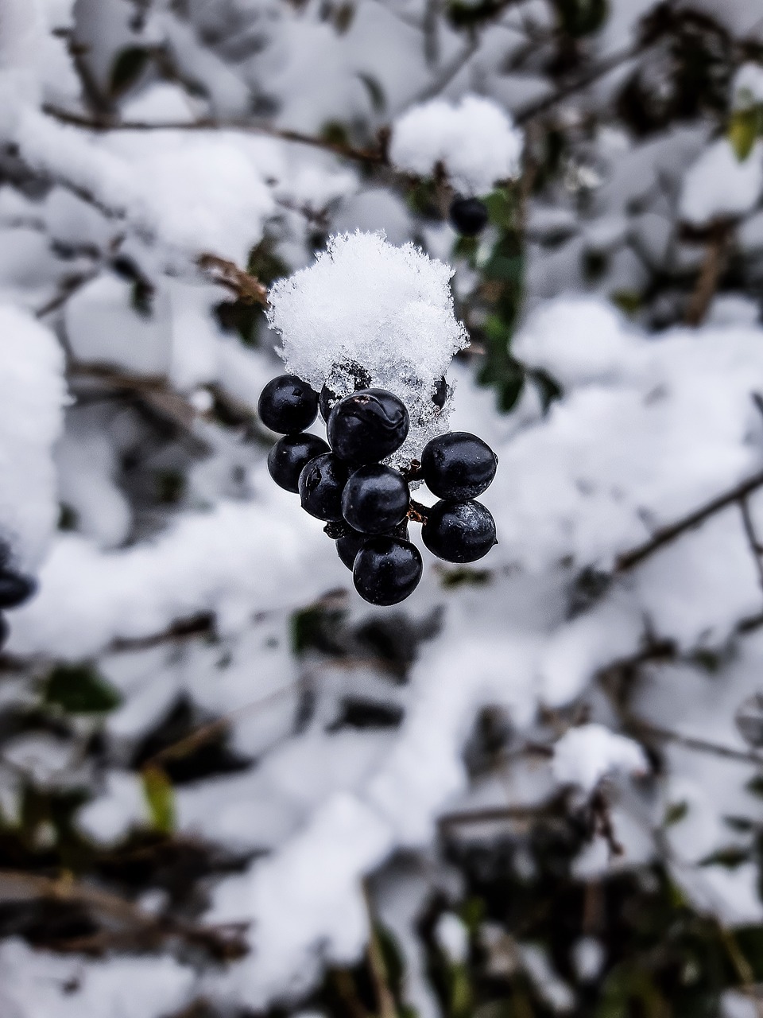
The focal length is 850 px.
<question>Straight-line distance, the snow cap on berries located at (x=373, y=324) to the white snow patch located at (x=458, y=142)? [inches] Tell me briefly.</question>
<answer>Just about 2.2 inches.</answer>
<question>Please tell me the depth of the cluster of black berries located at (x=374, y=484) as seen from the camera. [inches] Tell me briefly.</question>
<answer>Roughly 2.9 inches.</answer>
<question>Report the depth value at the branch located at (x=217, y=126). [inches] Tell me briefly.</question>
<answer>Around 5.3 inches.</answer>
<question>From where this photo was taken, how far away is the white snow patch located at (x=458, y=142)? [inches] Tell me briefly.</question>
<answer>4.7 inches or so.</answer>
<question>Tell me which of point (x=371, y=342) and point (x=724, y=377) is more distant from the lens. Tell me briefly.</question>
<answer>Point (x=724, y=377).</answer>
